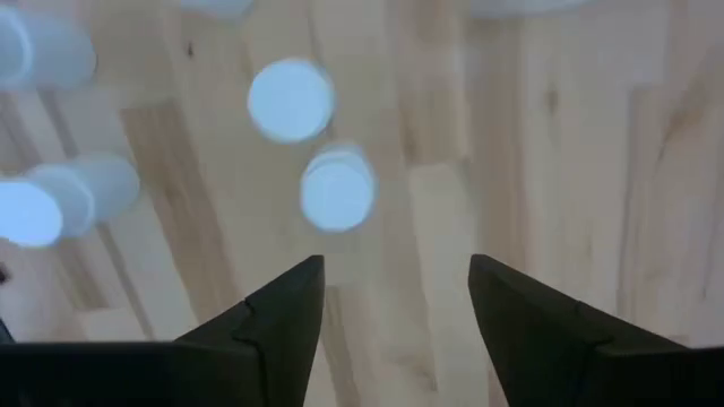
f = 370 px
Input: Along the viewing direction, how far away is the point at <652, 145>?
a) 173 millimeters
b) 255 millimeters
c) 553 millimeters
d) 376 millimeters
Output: b)
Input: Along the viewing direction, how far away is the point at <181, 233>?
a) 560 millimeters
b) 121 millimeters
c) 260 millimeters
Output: c)
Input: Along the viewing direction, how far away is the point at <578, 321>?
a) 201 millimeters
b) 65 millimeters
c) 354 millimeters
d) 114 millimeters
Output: b)
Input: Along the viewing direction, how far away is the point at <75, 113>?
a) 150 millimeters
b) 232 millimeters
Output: b)
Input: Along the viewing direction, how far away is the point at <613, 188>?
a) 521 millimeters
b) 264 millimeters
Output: b)
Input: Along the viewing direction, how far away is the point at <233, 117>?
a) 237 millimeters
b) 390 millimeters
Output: a)
